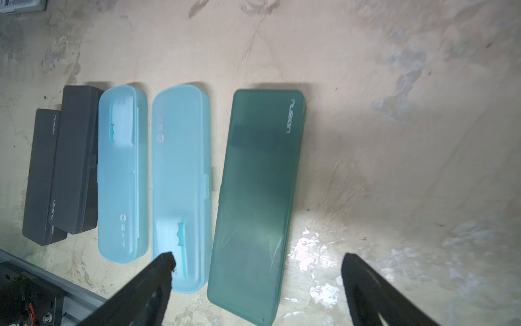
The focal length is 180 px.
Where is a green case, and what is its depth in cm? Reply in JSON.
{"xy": [268, 113], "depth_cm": 16.8}
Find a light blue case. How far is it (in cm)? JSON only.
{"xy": [122, 114], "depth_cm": 24.4}
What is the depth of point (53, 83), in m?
0.335
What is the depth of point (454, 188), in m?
0.141
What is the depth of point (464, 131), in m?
0.140
